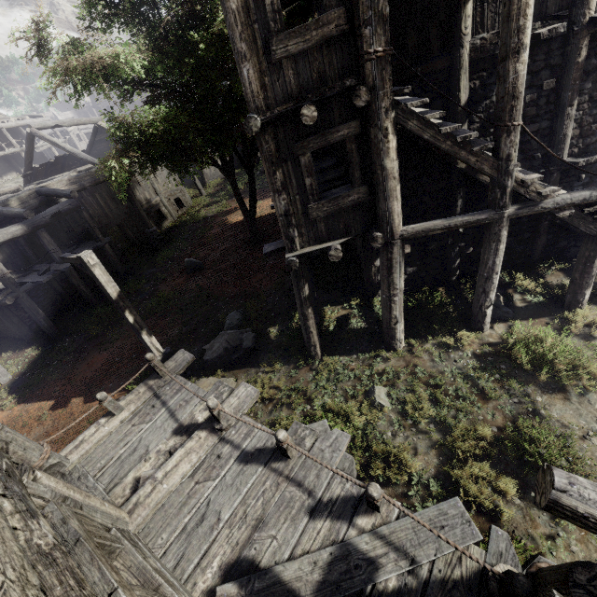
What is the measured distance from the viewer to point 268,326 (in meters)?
10.5

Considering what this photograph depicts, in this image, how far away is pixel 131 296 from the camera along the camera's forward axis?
15602mm

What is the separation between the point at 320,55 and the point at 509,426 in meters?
8.06

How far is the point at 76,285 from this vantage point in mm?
15008

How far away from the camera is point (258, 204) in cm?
2120

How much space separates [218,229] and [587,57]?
17.5 m

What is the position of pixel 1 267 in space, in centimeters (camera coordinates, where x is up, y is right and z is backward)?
(130, -1235, -1241)

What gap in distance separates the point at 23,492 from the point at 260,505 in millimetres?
2985

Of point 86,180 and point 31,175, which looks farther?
point 31,175

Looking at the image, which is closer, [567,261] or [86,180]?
[567,261]

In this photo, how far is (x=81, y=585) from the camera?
2.11 meters

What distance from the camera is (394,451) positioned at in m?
6.34

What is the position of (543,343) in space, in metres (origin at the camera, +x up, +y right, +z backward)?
(-1.05, 5.67, -6.91)

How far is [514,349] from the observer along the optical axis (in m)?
6.92

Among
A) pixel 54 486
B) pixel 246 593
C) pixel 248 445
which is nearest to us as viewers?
pixel 54 486

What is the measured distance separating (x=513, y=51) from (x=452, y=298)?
243 inches

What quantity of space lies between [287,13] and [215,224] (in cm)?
1214

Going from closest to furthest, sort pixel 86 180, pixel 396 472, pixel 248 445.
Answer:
pixel 248 445
pixel 396 472
pixel 86 180

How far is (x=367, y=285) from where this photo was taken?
10.1 meters

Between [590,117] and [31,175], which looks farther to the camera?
[31,175]

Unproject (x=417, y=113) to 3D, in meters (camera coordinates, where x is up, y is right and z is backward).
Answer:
(3.40, 2.19, -5.49)

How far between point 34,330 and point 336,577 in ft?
59.3

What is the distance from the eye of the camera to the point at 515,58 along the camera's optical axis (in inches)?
196
